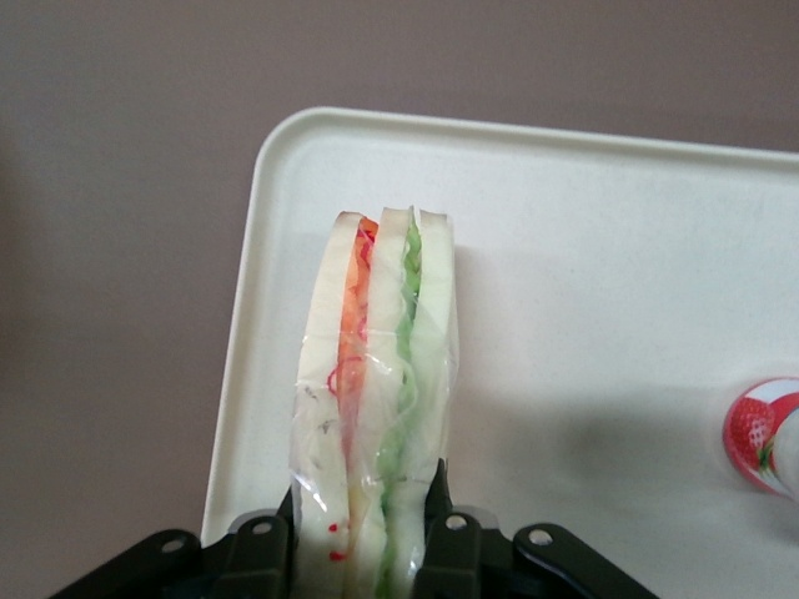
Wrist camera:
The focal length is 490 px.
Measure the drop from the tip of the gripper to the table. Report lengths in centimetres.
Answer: 7.5 cm
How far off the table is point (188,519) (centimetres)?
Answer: 0.0 cm
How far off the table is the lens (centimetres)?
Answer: 23.5 cm
